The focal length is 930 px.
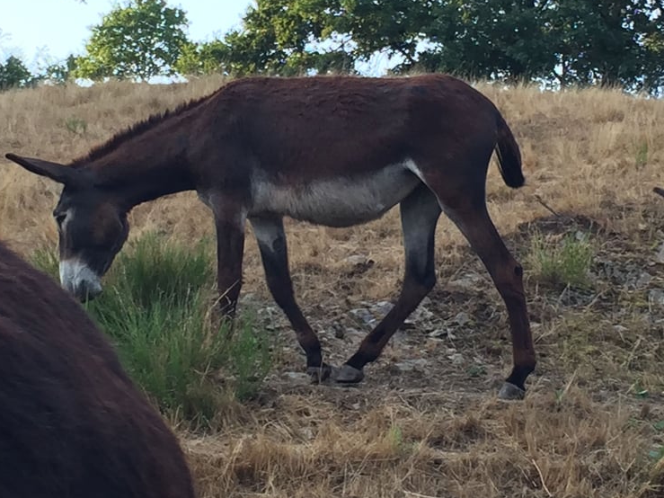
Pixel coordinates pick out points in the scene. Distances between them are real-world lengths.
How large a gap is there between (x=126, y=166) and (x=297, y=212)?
1180mm

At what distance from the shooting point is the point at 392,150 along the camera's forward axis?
209 inches

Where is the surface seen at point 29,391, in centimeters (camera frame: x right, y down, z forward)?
(-39, 18, 120)

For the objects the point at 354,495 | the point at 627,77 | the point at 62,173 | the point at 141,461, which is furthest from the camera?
the point at 627,77

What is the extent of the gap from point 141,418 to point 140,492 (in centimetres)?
15

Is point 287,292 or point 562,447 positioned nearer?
point 562,447

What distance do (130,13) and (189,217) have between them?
3442 cm

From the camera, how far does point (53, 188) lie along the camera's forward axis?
32.0 ft

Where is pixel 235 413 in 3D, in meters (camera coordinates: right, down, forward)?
(-0.47, 0.80, 4.51)

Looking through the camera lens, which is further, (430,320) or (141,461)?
(430,320)

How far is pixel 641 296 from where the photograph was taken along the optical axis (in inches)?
273

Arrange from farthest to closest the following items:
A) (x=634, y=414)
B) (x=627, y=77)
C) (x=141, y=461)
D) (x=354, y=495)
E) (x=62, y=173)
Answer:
(x=627, y=77) > (x=62, y=173) > (x=634, y=414) > (x=354, y=495) > (x=141, y=461)

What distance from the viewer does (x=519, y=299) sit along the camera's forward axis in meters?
5.28

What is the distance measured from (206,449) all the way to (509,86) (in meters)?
12.5

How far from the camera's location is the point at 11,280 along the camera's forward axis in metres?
1.52

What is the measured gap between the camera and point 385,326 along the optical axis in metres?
5.61

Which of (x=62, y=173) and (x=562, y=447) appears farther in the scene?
(x=62, y=173)

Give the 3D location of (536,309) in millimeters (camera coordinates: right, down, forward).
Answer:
(1463, 433, 6637)

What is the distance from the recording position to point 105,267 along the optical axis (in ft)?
18.7

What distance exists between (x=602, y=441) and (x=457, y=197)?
1.58 metres

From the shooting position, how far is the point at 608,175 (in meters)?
9.45

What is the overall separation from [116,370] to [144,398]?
0.07 metres

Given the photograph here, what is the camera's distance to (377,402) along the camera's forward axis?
4.92m
